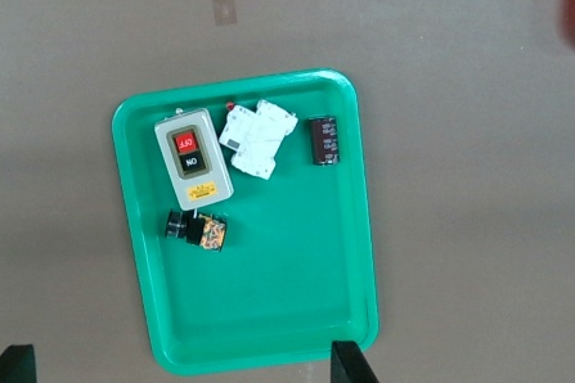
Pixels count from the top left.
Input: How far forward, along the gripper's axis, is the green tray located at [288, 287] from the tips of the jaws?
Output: 41.5 cm ahead.
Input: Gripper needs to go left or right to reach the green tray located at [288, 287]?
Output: For the green tray located at [288, 287], it's right.
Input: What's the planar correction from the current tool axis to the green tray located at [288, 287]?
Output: Move the gripper 9.4 cm to the right and 12.0 cm down.
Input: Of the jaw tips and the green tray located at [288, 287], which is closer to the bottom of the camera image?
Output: The jaw tips are nearer the bottom of the camera image than the green tray located at [288, 287].
